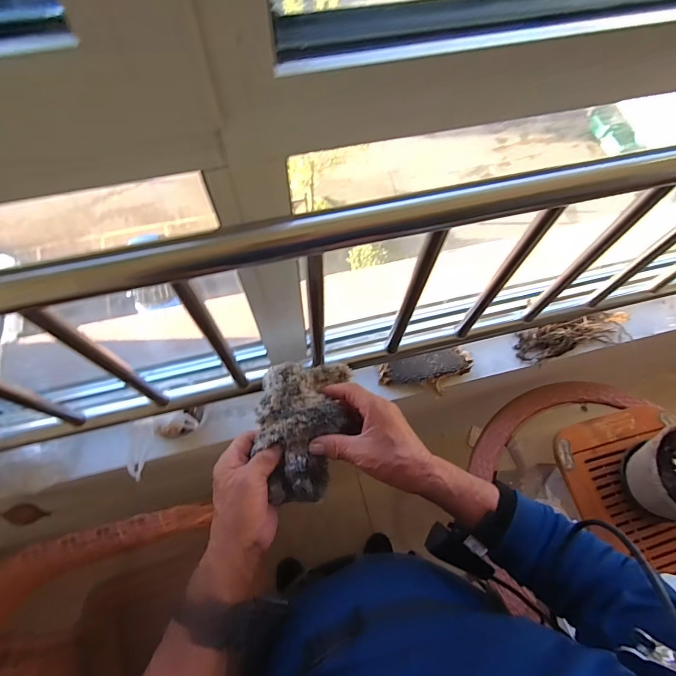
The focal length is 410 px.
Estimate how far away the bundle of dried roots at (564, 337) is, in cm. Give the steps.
Edge pixels: (513, 348), (628, 319)
Real span ≈ 25.6 cm
Span in pixels = √((628 − 513)² + (348 − 319)²) = 119 px
Depth = focal length × real span / span in pixels = 410 × 25.6 / 119 = 88.2 cm
